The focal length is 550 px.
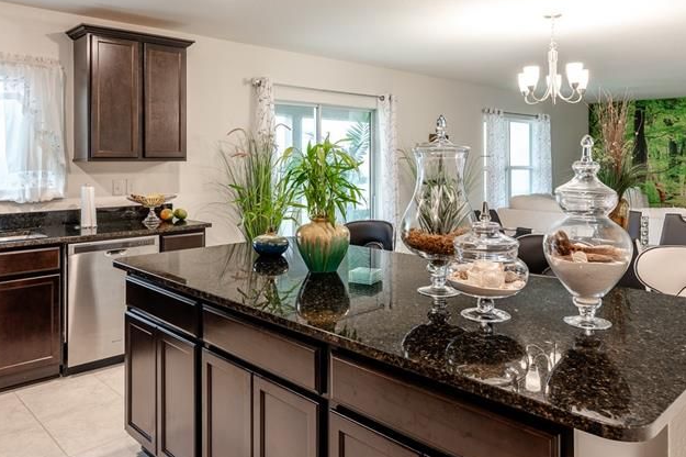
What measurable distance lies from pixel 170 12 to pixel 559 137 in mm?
7138

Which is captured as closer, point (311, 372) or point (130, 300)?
point (311, 372)

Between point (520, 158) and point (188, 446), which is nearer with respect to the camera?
point (188, 446)

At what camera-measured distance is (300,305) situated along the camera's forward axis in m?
1.79

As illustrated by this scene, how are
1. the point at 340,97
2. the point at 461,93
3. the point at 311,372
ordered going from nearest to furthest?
the point at 311,372 → the point at 340,97 → the point at 461,93

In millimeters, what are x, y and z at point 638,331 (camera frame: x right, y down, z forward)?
(784, 267, 1507)

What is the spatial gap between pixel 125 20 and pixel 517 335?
386cm

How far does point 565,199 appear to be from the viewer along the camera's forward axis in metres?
1.53

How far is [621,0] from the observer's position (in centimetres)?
354

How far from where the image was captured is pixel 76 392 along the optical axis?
3418 millimetres

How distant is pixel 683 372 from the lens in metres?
1.22

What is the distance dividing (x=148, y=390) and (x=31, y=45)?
2720 millimetres

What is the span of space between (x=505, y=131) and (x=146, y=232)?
5753mm

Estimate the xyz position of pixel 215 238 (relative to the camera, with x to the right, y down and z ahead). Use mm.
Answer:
(-1118, 78, 4882)

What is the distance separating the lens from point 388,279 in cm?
220

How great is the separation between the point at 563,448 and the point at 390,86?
18.4 feet

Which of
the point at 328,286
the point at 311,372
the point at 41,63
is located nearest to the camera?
the point at 311,372

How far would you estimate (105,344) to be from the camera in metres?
3.79

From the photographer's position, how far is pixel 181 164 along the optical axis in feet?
15.1

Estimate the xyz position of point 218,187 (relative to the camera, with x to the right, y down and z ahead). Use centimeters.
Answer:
(-109, -37, 485)

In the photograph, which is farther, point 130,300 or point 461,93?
point 461,93

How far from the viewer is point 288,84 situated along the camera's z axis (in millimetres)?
5287

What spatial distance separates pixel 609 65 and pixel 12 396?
20.2ft
